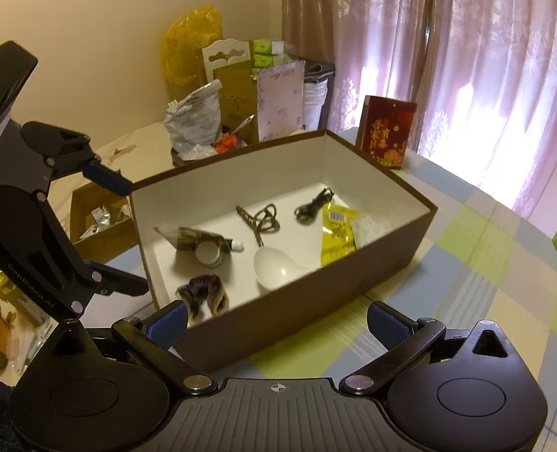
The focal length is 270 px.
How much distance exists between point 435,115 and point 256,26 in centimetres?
132.0

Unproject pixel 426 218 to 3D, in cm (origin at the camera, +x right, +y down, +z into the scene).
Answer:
(18.6, -1.1, 30.8)

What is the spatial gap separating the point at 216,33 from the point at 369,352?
158.4 cm

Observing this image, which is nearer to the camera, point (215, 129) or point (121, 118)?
point (215, 129)

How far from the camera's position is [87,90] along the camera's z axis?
43.21 inches

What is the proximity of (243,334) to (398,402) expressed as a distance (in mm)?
221

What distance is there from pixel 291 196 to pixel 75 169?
0.38 metres

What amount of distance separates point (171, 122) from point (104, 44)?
28.39 inches

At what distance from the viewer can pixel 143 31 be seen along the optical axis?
110.1 centimetres

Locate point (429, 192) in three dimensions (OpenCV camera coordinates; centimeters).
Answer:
(32.6, -7.4, 52.7)

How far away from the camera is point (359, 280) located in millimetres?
311

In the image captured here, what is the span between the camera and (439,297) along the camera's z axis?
34.6 cm

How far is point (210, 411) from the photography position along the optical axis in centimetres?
4.5

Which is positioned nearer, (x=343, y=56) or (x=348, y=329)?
(x=348, y=329)

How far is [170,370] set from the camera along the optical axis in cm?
5.9

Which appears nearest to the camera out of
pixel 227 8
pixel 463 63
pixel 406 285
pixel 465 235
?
pixel 406 285

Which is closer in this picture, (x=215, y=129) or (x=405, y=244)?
(x=405, y=244)

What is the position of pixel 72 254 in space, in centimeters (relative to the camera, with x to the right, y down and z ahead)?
(-11.7, 1.5, 12.3)

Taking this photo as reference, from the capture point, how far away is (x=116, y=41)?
1036mm

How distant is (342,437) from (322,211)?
0.40 m

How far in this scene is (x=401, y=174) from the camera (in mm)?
572

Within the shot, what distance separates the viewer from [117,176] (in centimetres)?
21.5

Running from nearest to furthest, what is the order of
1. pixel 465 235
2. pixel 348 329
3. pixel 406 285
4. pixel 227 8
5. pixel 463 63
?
pixel 348 329 → pixel 406 285 → pixel 465 235 → pixel 463 63 → pixel 227 8
